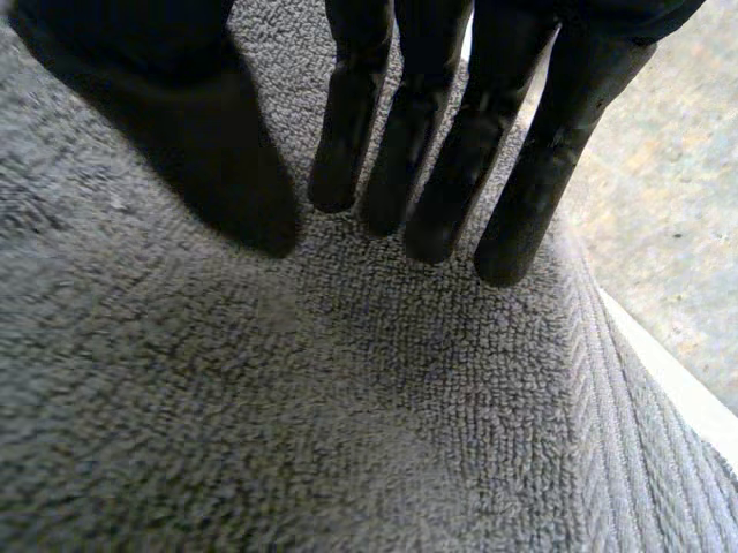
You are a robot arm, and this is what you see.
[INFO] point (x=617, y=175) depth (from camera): 57.5 cm
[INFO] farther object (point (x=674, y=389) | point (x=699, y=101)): Point (x=699, y=101)
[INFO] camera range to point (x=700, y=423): 36.9 cm
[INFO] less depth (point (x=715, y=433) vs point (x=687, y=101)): Point (x=715, y=433)
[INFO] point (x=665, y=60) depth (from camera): 56.2 cm
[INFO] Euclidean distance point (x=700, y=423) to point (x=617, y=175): 32.6 cm
